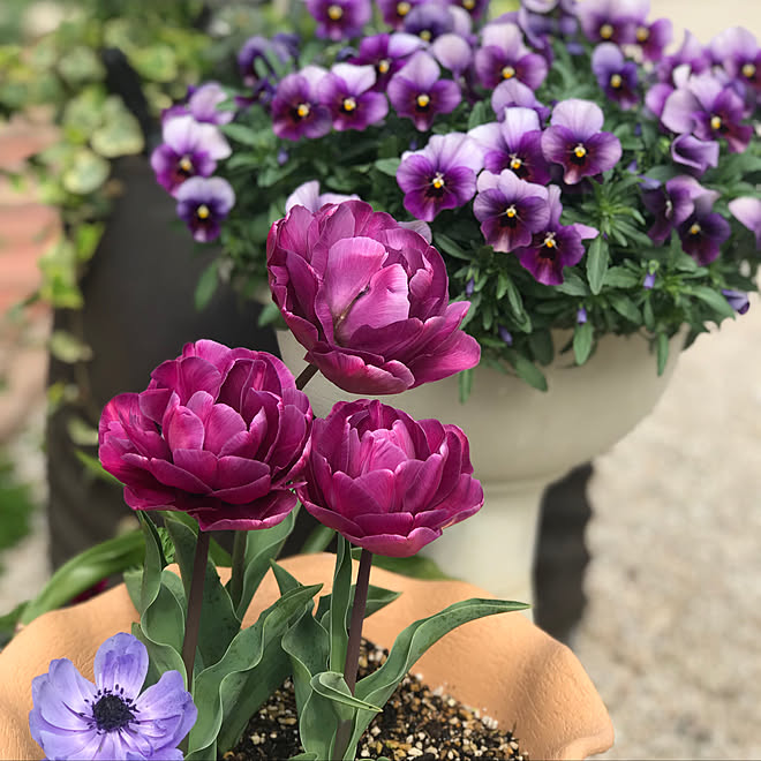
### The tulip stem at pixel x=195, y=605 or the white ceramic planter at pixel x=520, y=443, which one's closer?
tulip stem

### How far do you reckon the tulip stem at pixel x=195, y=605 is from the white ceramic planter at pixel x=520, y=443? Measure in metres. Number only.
0.343

